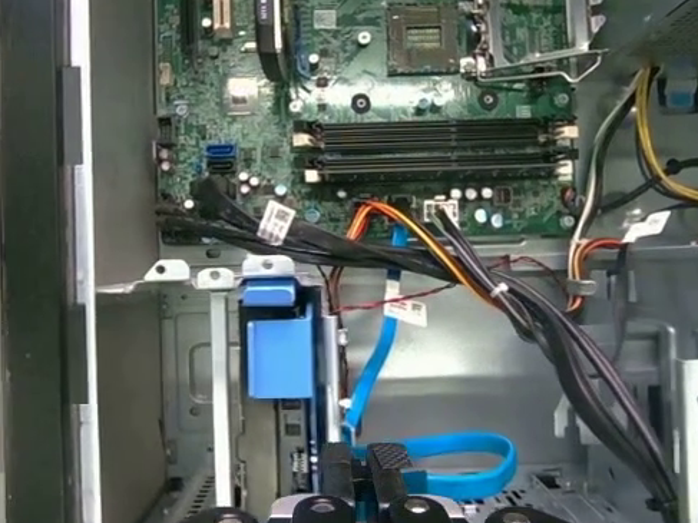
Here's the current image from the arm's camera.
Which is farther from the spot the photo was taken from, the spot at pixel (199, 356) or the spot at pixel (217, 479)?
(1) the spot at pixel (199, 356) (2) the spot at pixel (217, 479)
(1)

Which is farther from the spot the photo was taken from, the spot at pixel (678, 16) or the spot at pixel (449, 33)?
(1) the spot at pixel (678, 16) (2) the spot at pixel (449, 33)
(2)

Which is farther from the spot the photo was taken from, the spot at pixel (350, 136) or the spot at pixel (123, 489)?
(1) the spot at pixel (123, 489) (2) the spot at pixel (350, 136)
(2)

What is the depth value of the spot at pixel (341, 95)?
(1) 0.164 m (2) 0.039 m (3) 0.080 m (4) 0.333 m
(4)

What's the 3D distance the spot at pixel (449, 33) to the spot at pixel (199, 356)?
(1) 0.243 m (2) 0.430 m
(1)

